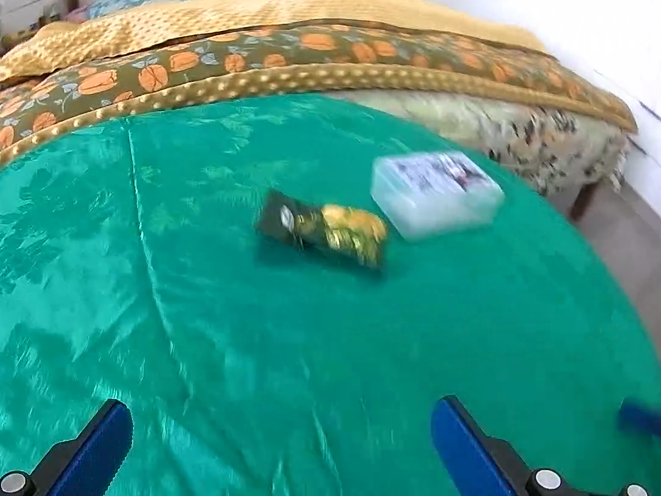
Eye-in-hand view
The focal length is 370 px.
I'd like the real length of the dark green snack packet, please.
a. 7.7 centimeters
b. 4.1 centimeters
a. 7.7 centimeters
